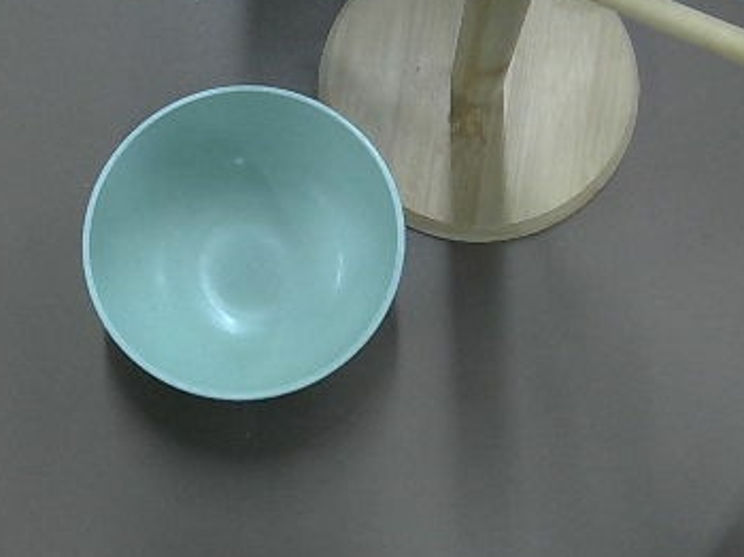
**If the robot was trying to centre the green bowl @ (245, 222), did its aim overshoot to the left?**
no

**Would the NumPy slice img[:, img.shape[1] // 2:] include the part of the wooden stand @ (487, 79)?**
yes

